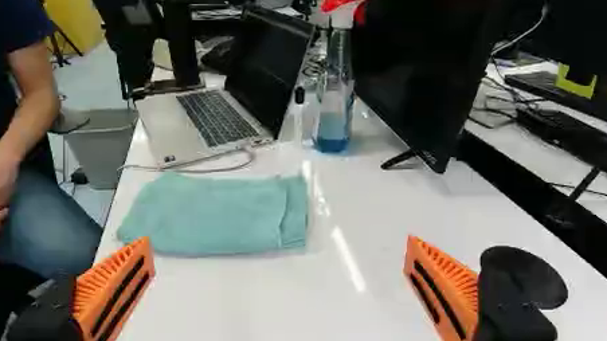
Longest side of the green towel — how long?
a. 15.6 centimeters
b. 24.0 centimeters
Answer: b
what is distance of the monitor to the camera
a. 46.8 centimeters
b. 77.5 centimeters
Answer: a
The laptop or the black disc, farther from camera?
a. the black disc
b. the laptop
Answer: b
